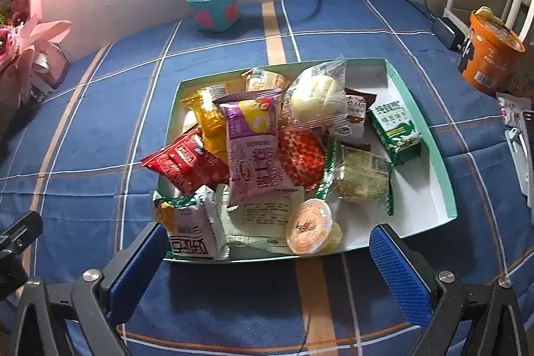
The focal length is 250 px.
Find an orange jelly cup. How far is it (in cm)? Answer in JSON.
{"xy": [310, 226], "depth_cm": 18.7}
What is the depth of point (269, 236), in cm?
20.1
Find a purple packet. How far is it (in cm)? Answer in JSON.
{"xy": [256, 147], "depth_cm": 20.3}
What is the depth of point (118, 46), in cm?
47.7
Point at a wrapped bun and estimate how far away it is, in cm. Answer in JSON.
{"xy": [318, 103], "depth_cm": 22.6}
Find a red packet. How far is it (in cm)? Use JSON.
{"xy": [183, 163], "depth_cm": 21.9}
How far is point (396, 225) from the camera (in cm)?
20.6
